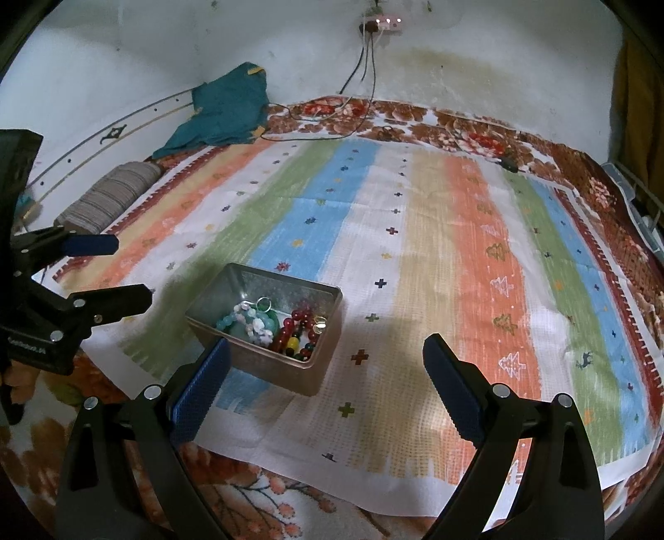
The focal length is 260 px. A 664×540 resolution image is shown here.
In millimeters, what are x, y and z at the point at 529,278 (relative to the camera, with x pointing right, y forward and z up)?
(326, 329, -11)

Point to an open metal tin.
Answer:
(320, 376)

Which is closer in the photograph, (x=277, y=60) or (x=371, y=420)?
(x=371, y=420)

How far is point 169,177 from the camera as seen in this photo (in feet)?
2.162

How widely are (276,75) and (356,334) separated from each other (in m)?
1.211

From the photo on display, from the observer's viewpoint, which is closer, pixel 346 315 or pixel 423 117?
pixel 346 315

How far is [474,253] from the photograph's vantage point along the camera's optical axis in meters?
0.368

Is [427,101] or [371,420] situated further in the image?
[427,101]

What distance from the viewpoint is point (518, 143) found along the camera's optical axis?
68.8 centimetres

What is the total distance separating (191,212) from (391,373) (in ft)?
1.638

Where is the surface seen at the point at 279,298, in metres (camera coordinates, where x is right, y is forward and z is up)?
(-0.061, 0.294, -0.032)

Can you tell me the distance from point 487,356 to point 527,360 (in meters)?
0.063

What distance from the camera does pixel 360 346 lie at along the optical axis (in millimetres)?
269

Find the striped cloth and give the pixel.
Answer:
[457,249]

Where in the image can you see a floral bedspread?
[270,494]

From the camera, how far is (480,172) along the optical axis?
588mm

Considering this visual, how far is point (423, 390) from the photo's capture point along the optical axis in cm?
22.7

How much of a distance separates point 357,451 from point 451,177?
607 millimetres

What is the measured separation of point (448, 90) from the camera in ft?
2.493

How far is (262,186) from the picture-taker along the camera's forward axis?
545 millimetres
